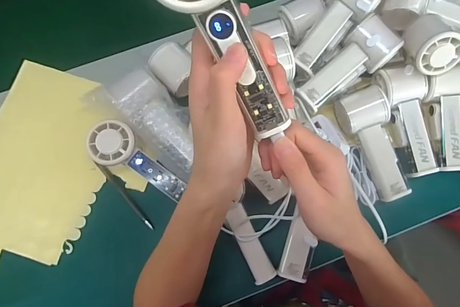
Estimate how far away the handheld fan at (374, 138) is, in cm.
45.0
